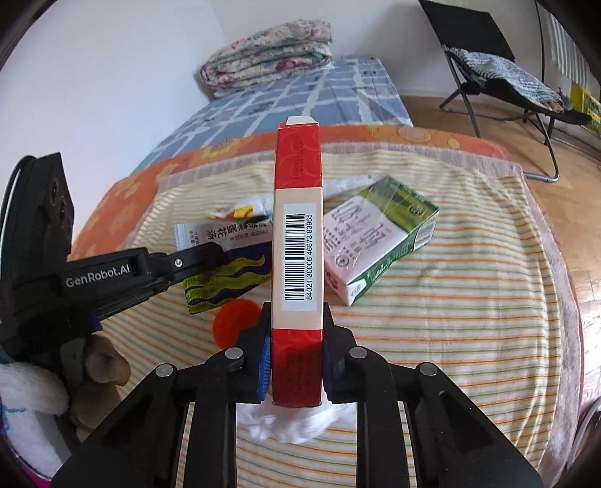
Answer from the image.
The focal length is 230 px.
farther from viewpoint the point at [449, 296] vs the point at [249, 55]	point at [249, 55]
the point at [232, 321] observed depth (m)	0.165
farther from lens, the point at [447, 111] or the point at [471, 163]	point at [447, 111]
the point at [369, 383] depth (m)	0.060
range the point at [449, 296] to the point at [471, 163] (m)	0.212
real distance the point at [369, 383] to the point at [232, 321] (m)	0.127
